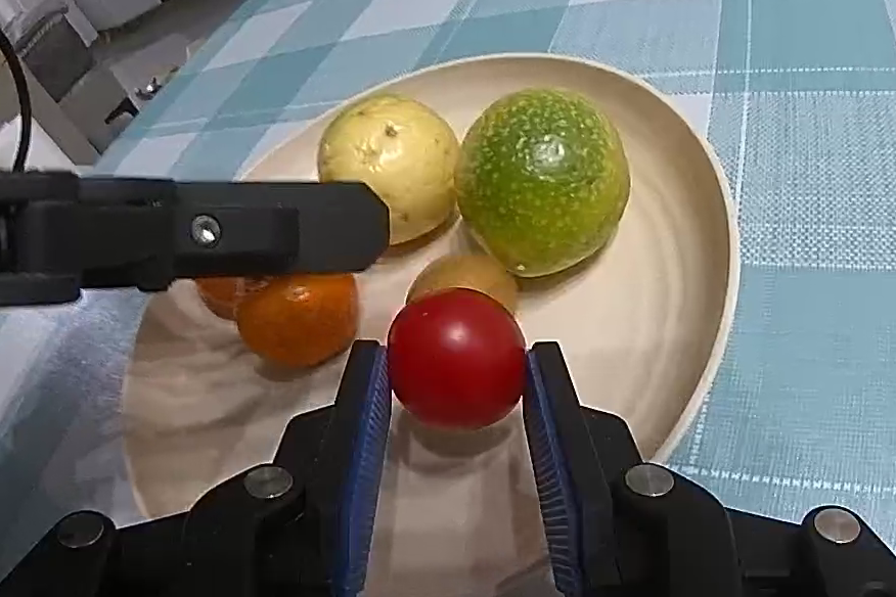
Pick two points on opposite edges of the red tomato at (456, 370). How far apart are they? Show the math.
Actual size ≈ 2.8 cm
Endpoints: (456, 288), (456, 429)
Size in the image = 429 − 288 = 141 px
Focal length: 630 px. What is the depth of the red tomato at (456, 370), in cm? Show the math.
Depth = focal length × actual size / size in the image = 630 × 2.8 / 141 = 12.5 cm
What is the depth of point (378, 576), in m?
0.13
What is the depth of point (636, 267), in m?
0.17
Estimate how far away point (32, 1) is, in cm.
259.7
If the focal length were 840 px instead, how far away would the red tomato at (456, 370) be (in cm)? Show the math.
Depth = focal length × actual size / size in the image = 840 × 2.8 / 141 = 16.7 cm
